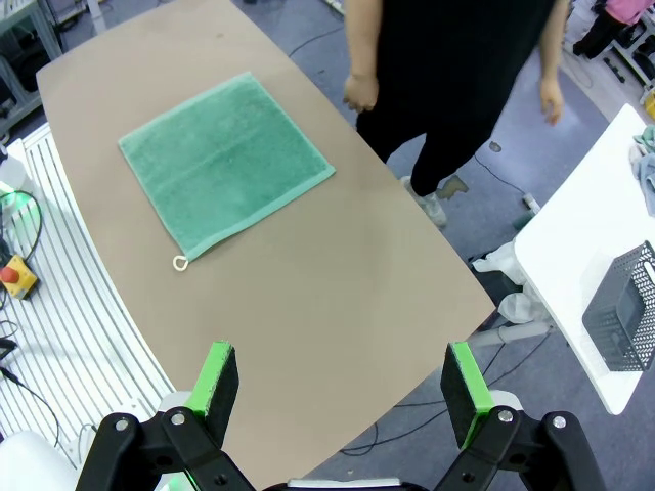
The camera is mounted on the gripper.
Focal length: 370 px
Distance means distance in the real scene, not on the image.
The spot at (235, 461) and the spot at (81, 26) sit about two hundred eighty-one centimetres from each other.
Measured from the camera, the closer of the spot at (395, 462) and the spot at (81, 26) is the spot at (395, 462).
Comparing the spot at (177, 26) and the spot at (498, 150), the more distant object is the spot at (498, 150).
As the crow flies, the spot at (485, 24) to the spot at (395, 462) is one hundred sixty-one centimetres.
The camera is separated from the spot at (485, 24) by fifty-seven centimetres.
Measured from the camera, the closer of the spot at (357, 213) and the spot at (235, 461) is the spot at (235, 461).
The spot at (177, 26) lies at a distance from the spot at (498, 150) of about one hundred eighty-nine centimetres.
